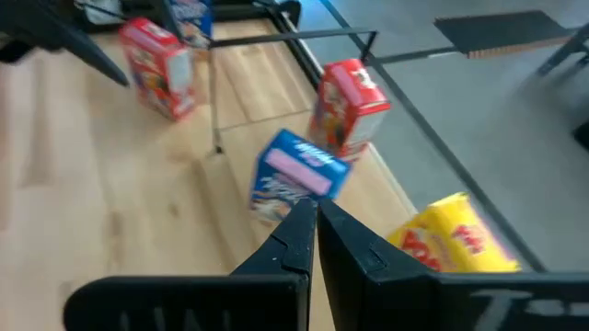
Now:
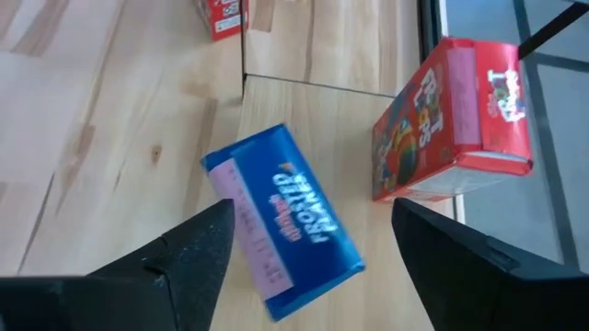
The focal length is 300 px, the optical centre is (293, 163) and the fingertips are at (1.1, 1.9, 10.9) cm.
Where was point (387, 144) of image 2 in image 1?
[323, 130]
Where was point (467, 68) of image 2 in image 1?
[343, 74]
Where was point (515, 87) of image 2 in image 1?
[366, 74]
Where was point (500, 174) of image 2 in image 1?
[379, 112]
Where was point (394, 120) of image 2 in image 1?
[320, 117]
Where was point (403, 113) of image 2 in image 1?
[322, 110]
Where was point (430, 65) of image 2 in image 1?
[324, 80]
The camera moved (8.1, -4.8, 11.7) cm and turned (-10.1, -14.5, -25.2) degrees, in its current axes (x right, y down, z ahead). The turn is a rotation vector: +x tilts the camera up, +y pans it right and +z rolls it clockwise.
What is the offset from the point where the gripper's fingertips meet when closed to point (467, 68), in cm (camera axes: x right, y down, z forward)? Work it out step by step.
In image 1: (343, 74)
Lens distortion: small, but the point shifts too little to triangulate reliably
Depth by eye ≈ 15.2 cm
Right of the camera = (x - centre x) * depth / focal length = (467 - 293) * 15.2 / 300 = 8.8 cm
Down from the camera = (y - centre y) * depth / focal length = (68 - 163) * 15.2 / 300 = -4.8 cm
Offset = (right, down, depth) - fingertips = (8.8, -4.8, 15.2) - (1.1, 1.9, 10.9) = (7.7, -6.7, 4.3) cm
Between the fingers? no
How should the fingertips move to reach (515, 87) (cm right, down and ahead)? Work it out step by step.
In image 1: (366, 74)
Lens distortion: small
Without the rotation = (366, 74) rotated by (10.1, 14.5, 25.2) degrees = (511, 66)
Parallax in y = 66 - 87 = -21 px
Pixels from centre = 66 - 163 = -97 px
Depth = (focal length * move down - pixels from centre * move ahead) / parallax = (300 * (-4.8) - (-97) * 11.7) / (-21) = (-1440 - (-1134.9)) / (-21) = -305.1 / (-21) = 14.5 cm
Right of the camera ≈ 10.9 cm
Down from the camera ≈ -3.7 cm
Offset = (right, down, depth) - fingertips = (10.9, -3.7, 14.5) - (1.1, 1.9, 10.9) = (9.8, -5.6, 3.6) cm
Between the fingers? no
